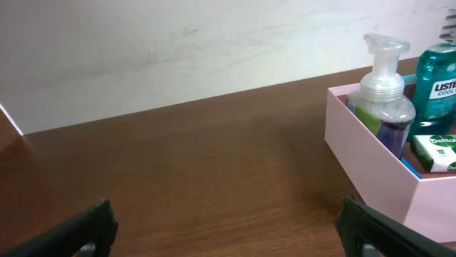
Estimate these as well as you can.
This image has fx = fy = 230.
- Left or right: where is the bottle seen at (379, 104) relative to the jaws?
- Right, judging by the image.
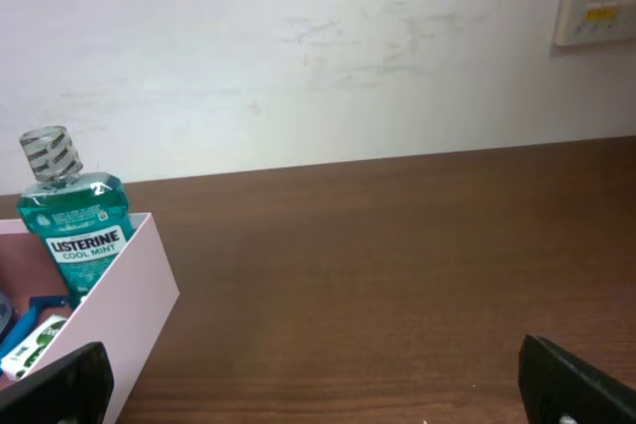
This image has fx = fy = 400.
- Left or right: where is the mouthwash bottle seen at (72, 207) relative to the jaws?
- Left, judging by the image.
